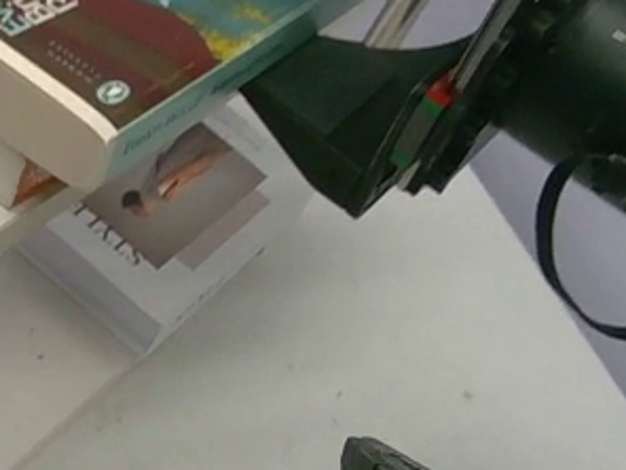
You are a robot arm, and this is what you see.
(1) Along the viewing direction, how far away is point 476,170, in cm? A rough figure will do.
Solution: 112 cm from the camera.
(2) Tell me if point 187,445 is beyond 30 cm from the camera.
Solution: yes
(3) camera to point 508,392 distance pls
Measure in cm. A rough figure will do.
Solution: 86 cm from the camera.
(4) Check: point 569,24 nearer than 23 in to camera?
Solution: yes
